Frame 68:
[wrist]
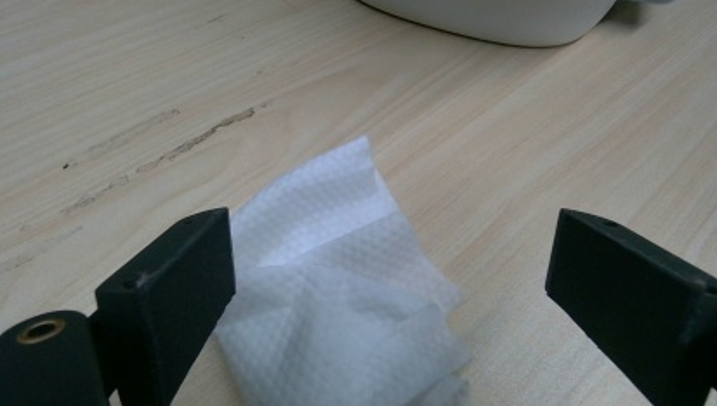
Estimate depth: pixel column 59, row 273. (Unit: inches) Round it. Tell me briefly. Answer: 6 inches or so.
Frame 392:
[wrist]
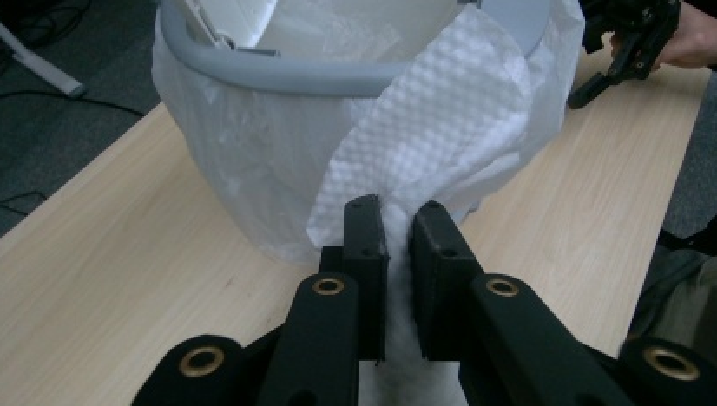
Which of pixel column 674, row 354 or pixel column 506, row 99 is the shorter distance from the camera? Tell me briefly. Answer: Going with pixel column 674, row 354.
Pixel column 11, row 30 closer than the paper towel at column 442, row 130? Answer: no
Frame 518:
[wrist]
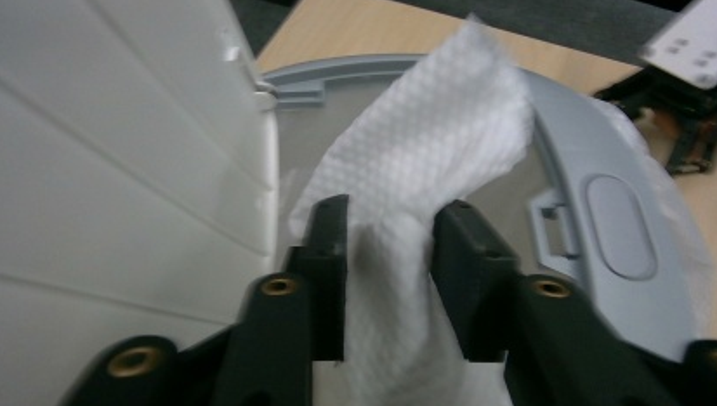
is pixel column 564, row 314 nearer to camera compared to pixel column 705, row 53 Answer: yes
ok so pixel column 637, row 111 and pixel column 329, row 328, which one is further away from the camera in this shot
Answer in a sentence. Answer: Pixel column 637, row 111 is further away.
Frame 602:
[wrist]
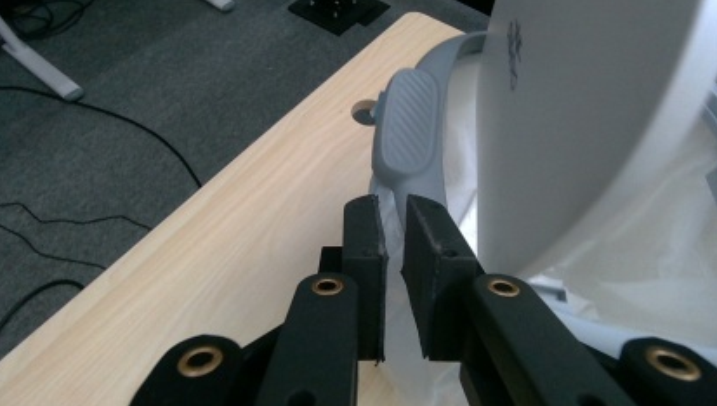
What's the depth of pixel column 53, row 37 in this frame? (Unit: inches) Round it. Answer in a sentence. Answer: Pixel column 53, row 37 sits about 60 inches away.
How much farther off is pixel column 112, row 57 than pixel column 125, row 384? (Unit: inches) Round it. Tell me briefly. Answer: 45 inches.
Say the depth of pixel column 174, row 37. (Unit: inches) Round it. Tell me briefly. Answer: Roughly 62 inches from the viewpoint.
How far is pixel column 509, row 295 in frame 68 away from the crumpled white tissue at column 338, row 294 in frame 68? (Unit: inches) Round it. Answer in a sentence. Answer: The distance is about 3 inches.
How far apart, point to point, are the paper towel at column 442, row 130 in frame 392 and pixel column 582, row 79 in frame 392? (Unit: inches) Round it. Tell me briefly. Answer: Around 19 inches, point to point.
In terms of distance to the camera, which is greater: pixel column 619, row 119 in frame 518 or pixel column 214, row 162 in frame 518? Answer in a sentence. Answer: I think pixel column 619, row 119 in frame 518.
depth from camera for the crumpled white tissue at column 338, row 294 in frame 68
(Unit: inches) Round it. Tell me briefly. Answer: Looks like 5 inches.
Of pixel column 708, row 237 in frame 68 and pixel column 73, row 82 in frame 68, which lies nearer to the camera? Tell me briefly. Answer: Closer: pixel column 708, row 237 in frame 68
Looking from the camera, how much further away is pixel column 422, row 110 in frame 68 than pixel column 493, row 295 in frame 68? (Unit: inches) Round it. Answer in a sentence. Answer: Pixel column 422, row 110 in frame 68 is farther by 2 inches.
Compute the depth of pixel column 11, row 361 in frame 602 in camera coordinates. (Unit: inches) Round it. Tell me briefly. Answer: About 13 inches.
